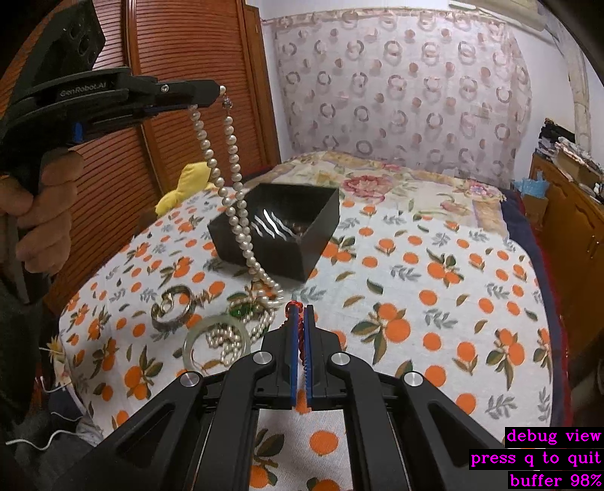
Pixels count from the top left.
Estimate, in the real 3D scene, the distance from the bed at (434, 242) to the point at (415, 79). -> 190.6 centimeters
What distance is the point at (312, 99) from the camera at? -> 185.1 centimeters
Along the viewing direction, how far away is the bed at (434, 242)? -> 28.2 centimeters
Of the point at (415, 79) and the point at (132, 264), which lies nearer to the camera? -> the point at (132, 264)
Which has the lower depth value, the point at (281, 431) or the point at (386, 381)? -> the point at (386, 381)
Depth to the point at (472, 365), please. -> 14.9 centimeters
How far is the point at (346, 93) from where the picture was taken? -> 167.3 centimeters
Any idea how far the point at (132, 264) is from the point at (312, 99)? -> 216.8 centimeters
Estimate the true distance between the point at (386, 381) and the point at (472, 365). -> 15.6 centimeters
